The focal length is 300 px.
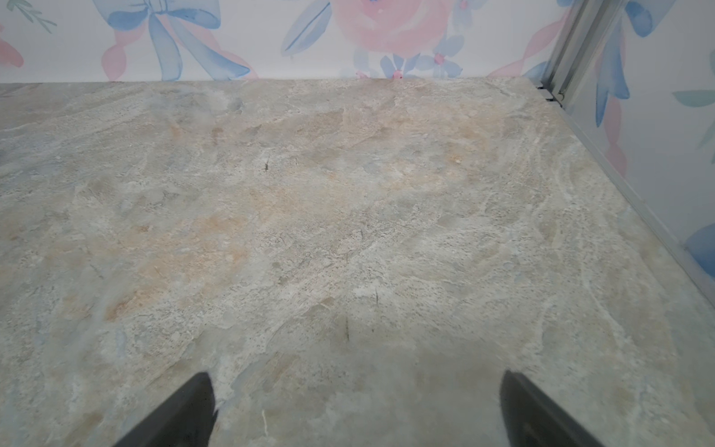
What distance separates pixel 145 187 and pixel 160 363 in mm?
152

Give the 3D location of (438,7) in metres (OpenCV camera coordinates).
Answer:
(0.098, -0.244, 0.360)

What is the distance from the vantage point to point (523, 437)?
84 millimetres

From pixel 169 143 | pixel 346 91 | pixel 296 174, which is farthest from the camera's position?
pixel 346 91

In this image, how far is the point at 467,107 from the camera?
33.9 cm

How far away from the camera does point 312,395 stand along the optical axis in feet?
0.534

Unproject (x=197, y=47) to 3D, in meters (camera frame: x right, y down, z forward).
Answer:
(-0.204, -0.210, 0.382)

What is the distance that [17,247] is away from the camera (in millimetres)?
222

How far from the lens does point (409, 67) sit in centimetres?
40.8

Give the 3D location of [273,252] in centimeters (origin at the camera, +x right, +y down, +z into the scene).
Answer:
(-6.1, 1.9, 21.9)

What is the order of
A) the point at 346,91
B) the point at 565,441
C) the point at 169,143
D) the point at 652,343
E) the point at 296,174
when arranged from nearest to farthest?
the point at 565,441, the point at 652,343, the point at 296,174, the point at 169,143, the point at 346,91

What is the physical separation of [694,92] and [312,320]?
1.233 ft

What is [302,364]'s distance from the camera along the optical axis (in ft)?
0.565

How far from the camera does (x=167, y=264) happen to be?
21.3cm

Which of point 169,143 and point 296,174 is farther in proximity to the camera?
point 169,143

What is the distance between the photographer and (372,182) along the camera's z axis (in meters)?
0.264

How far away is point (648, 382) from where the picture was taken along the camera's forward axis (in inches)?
6.60

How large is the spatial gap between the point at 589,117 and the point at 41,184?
589 millimetres

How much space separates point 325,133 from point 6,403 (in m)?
0.275

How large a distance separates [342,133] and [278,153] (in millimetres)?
68

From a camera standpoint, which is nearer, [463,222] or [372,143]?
[463,222]

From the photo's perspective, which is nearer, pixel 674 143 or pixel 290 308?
pixel 290 308

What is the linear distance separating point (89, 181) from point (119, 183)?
2.7cm
